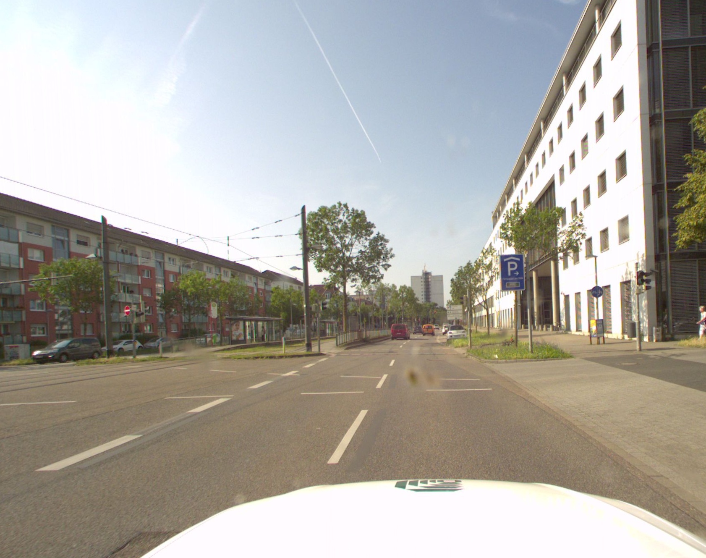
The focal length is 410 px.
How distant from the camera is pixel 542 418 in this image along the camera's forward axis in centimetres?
594

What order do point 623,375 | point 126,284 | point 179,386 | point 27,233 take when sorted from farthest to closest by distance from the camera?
point 126,284, point 27,233, point 179,386, point 623,375

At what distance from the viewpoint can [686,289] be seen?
17527 millimetres

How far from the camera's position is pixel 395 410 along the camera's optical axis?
7.22m

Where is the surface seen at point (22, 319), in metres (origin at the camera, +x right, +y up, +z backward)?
(-32.58, -4.43, -47.31)

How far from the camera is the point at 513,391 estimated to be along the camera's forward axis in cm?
860

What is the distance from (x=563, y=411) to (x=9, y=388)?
48.5ft

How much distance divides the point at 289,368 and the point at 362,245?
19059mm

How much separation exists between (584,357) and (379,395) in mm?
9243

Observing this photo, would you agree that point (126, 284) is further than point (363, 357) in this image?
Yes

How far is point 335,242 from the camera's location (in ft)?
125

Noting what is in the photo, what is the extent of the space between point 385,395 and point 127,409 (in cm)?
510

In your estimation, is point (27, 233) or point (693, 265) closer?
point (693, 265)

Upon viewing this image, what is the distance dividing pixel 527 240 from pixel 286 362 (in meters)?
14.3

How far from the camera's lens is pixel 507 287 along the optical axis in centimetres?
1631

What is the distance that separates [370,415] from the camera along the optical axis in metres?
6.94

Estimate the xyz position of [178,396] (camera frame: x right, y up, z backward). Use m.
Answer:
(-3.95, -2.72, -10.06)

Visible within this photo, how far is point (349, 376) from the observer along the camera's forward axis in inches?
510

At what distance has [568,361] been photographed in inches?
530

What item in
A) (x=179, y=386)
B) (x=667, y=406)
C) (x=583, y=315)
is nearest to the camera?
(x=667, y=406)

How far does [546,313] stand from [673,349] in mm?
48181

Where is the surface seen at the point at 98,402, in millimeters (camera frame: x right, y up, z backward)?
(-5483, -2724, -9825)

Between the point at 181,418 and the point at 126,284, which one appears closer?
the point at 181,418
